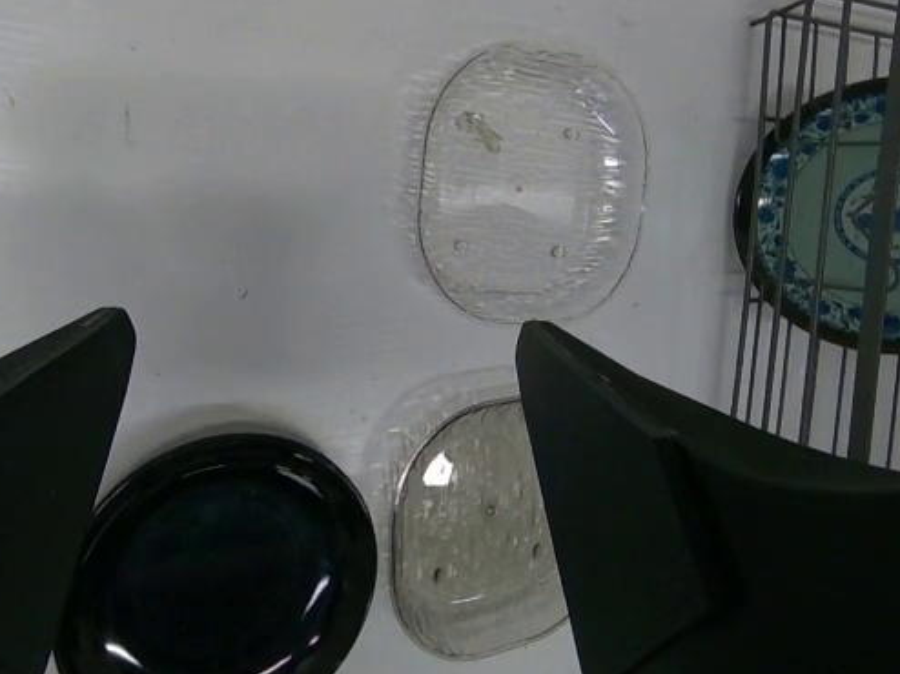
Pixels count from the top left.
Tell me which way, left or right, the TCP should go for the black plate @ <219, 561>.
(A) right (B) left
B
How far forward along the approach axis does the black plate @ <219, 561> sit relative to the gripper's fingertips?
1.5cm.
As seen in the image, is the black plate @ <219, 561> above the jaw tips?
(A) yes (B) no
B
